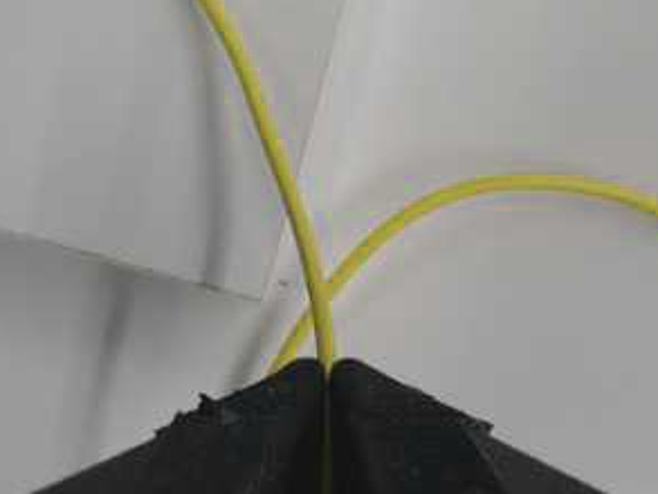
What depth would a depth sensor at the camera report for the spot at (144, 23), in meters? Answer in a sentence.
The spot at (144, 23) appears at a camera distance of 0.192 metres.
what is distance between the spot at (342, 10) and the spot at (263, 10)
I need it in meters. Answer in a sentence.
As the crow flies, the spot at (342, 10) to the spot at (263, 10) is 0.011 metres.
Let me know the depth of the thin yellow solder at (257, 86). I need it in meters. Answer in a sentence.
The distance from the camera to the thin yellow solder at (257, 86) is 0.185 metres.
Is the spot at (567, 281) more distant from the camera than 0.41 metres? Write 1 for yes and 0 for no.
0
The spot at (79, 57) — depth, in meters? Answer in a sentence.
The distance from the camera to the spot at (79, 57) is 0.191 metres.
Estimate the distance from the camera to the spot at (342, 10). I need it in meters. Answer in a sentence.
The spot at (342, 10) lies at roughly 0.194 metres from the camera.
